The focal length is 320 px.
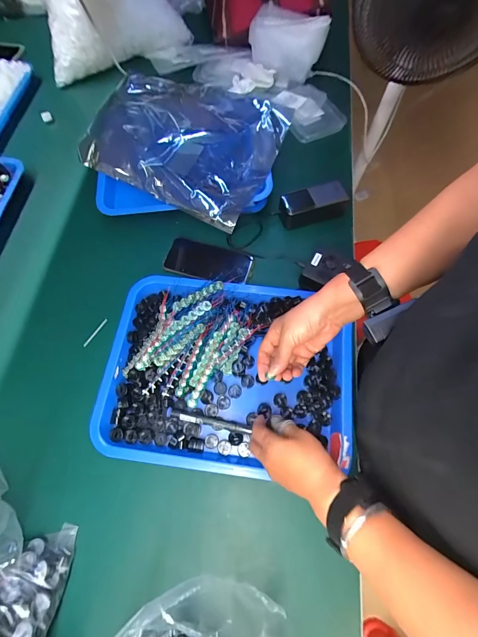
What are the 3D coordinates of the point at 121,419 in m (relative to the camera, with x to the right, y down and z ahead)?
(-0.180, 0.155, 0.487)

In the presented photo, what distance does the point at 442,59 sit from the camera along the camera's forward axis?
2.189 feet

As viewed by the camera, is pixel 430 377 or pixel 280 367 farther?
pixel 280 367

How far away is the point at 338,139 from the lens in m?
0.79

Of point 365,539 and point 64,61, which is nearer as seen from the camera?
point 365,539

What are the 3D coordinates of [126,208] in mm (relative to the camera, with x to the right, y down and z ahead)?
(-204, -200, 575)

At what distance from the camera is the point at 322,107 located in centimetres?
74.0

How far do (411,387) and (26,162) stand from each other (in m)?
0.79

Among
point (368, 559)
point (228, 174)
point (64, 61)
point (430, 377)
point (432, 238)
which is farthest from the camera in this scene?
point (64, 61)

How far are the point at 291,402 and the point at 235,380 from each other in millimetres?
95

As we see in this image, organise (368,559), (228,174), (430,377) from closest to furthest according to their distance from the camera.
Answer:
(430,377) < (368,559) < (228,174)

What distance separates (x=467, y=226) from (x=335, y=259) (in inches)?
9.66

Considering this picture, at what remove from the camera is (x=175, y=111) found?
620 millimetres

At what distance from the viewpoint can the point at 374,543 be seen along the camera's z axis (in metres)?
0.29

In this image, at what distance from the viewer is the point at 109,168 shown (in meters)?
0.59

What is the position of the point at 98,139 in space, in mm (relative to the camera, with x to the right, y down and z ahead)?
(-272, -346, 615)

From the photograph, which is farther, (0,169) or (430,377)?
(0,169)

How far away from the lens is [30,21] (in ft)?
2.74

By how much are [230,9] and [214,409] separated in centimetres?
77.2

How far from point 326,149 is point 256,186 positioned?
345mm

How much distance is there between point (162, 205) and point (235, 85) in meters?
0.41

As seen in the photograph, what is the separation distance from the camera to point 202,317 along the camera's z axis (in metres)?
0.51

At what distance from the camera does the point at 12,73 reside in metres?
0.77
